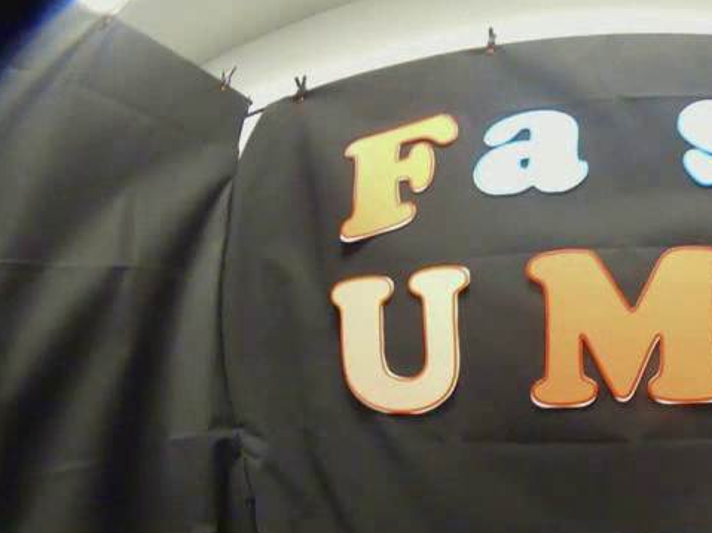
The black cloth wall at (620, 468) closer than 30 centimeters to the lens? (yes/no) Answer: no
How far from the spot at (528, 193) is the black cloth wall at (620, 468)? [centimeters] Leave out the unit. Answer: 63.3
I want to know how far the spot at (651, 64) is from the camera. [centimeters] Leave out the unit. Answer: 91.5
